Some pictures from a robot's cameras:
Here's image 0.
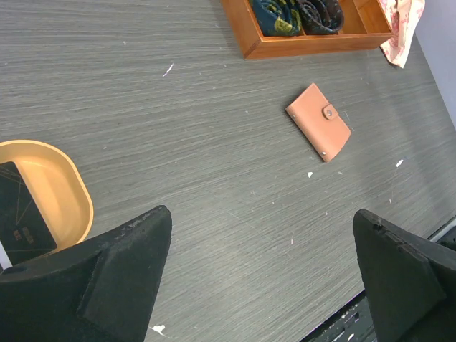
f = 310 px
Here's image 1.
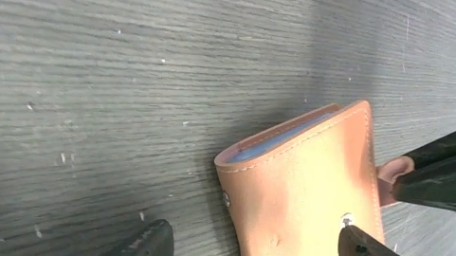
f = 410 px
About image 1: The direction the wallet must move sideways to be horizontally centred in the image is left.
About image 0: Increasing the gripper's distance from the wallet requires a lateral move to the left.
